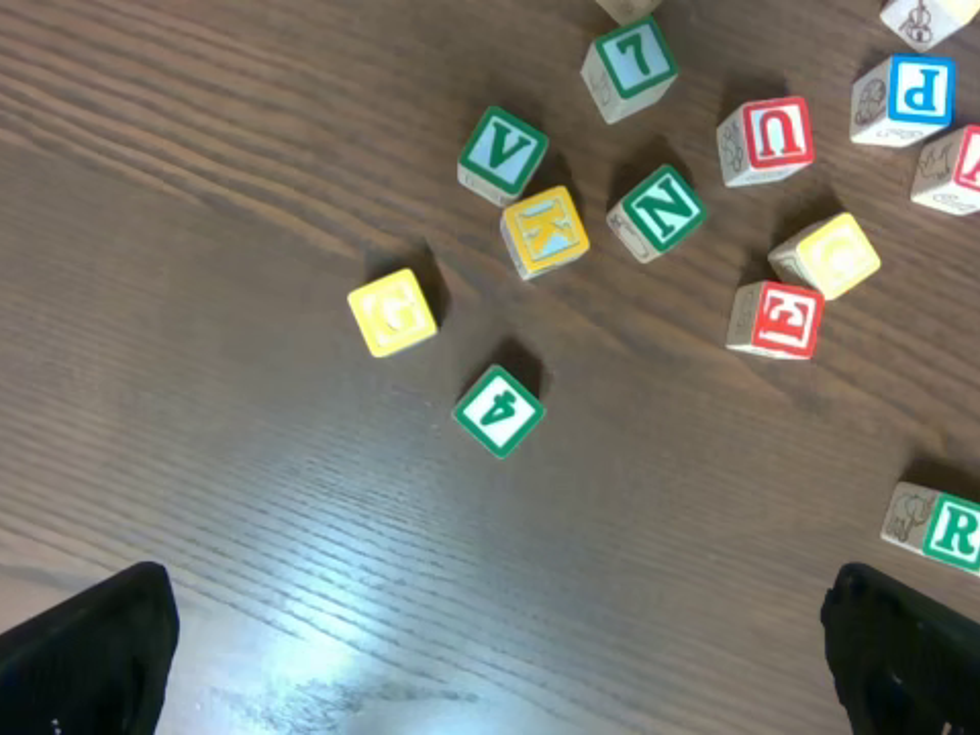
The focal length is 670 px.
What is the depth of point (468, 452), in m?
0.318
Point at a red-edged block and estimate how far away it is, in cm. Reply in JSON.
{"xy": [778, 309], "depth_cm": 29.3}
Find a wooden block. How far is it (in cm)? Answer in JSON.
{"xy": [968, 170], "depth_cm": 29.7}
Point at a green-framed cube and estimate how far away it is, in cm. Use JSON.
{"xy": [501, 411], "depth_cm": 28.8}
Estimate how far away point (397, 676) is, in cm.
31.7
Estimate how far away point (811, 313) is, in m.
0.294
